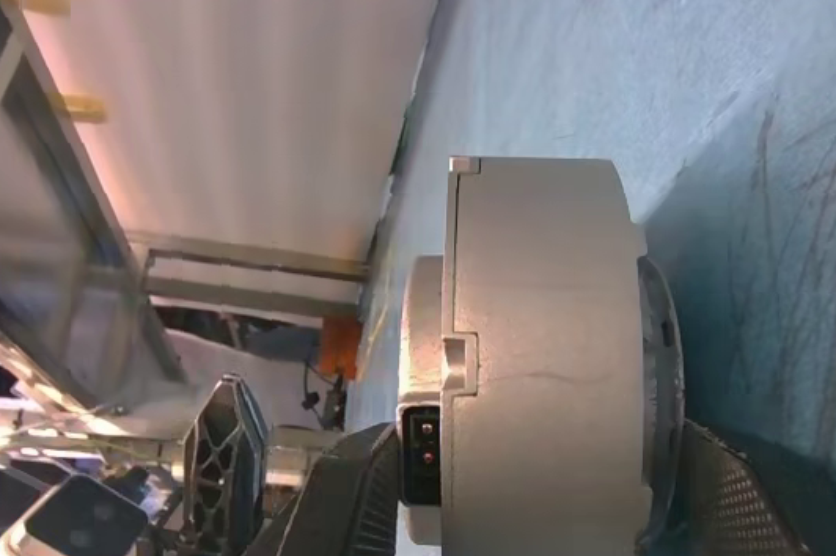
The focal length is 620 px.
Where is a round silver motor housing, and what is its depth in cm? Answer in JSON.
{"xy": [541, 407], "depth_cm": 8.5}
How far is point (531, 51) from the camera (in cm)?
27.4
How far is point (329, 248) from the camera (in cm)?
98.6
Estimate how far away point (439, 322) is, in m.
0.103
